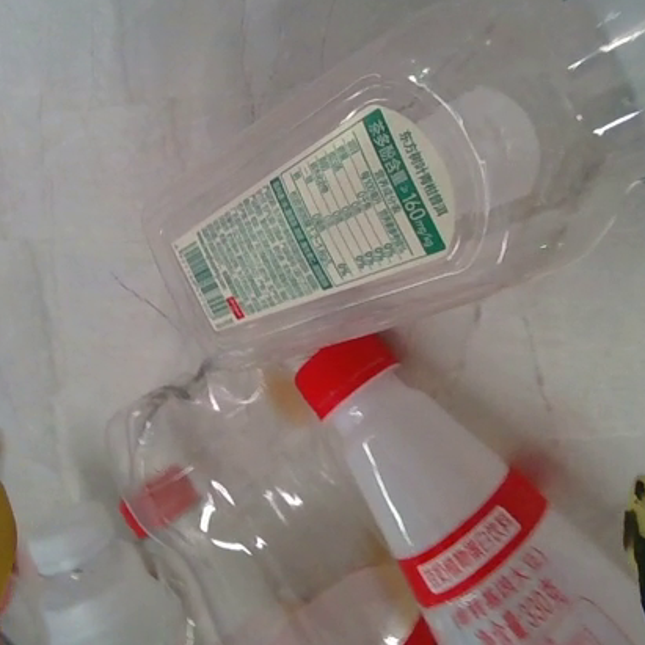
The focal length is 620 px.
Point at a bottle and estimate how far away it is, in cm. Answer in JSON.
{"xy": [499, 573], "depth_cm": 15.4}
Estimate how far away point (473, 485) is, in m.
0.166
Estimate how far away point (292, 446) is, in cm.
24.6
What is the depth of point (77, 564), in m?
0.298
